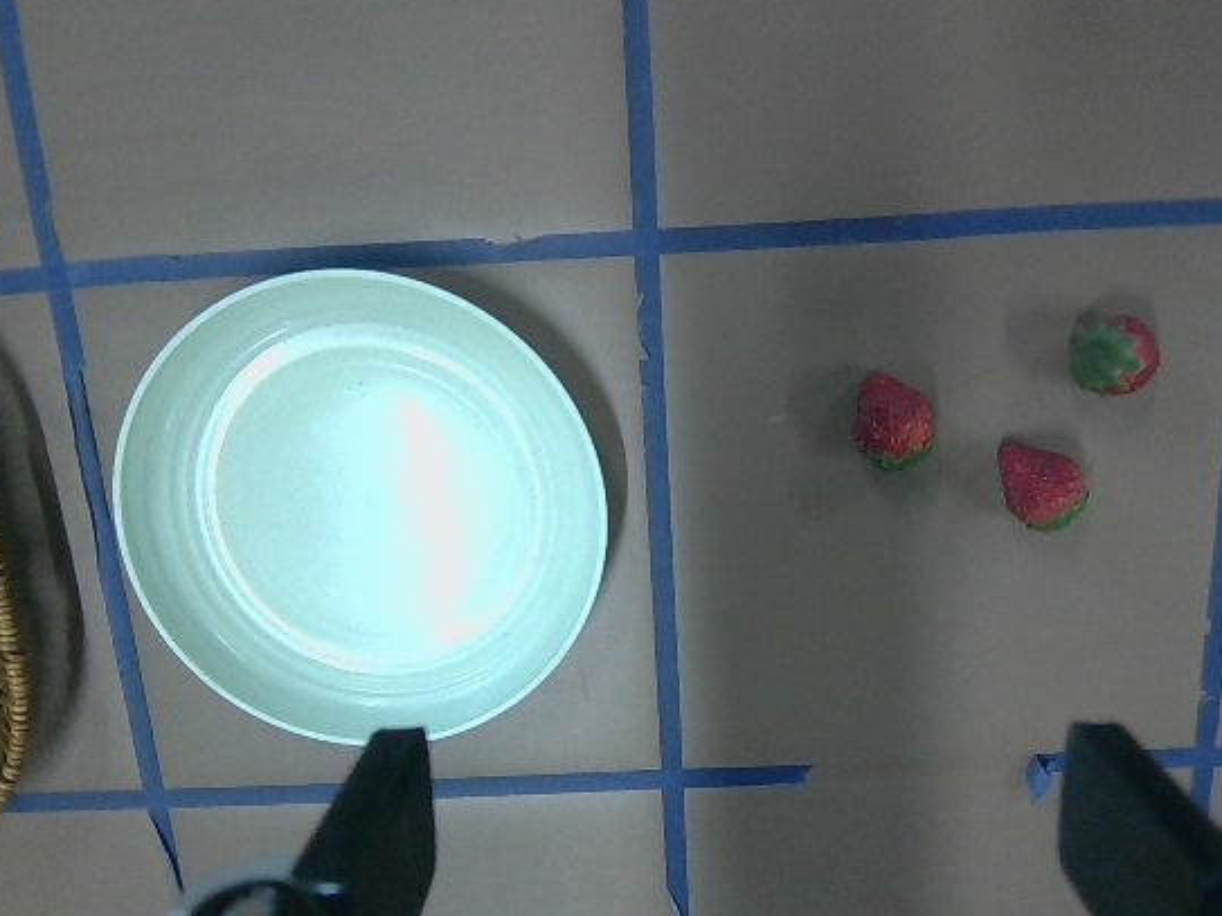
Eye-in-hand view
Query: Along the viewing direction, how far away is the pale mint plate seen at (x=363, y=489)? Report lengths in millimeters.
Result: Around 435 millimeters.
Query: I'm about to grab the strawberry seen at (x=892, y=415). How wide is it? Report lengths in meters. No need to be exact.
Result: Around 0.03 meters.
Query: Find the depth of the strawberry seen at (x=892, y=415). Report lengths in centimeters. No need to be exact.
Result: Around 40 centimeters.
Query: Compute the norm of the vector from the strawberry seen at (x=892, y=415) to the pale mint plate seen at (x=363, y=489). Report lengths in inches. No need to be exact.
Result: Around 8 inches.
